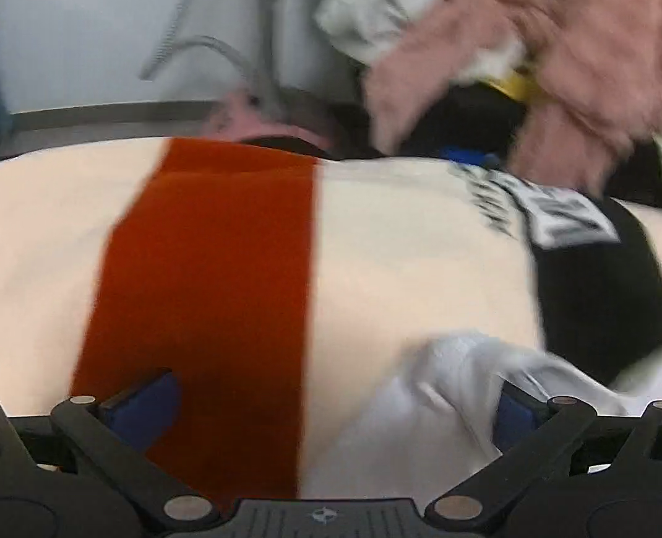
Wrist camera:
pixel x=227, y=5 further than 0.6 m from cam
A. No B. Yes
B. Yes
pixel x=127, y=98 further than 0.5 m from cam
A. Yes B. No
A. Yes
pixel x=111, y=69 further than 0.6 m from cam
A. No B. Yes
B. Yes
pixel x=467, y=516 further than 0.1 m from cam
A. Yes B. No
B. No
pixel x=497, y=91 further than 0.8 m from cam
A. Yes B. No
B. No
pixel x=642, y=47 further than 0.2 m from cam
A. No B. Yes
B. Yes
